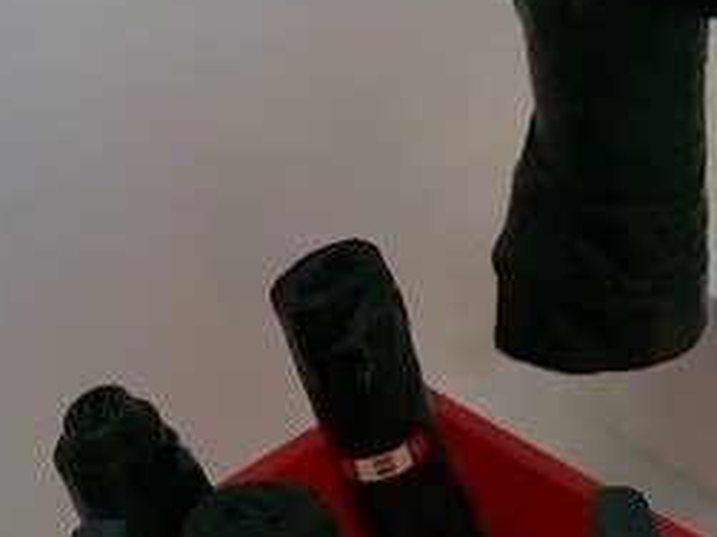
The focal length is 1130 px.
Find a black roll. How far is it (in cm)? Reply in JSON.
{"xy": [338, 301], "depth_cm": 39.2}
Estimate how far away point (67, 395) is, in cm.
52.8
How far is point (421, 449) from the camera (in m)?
0.419
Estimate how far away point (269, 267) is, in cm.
57.1
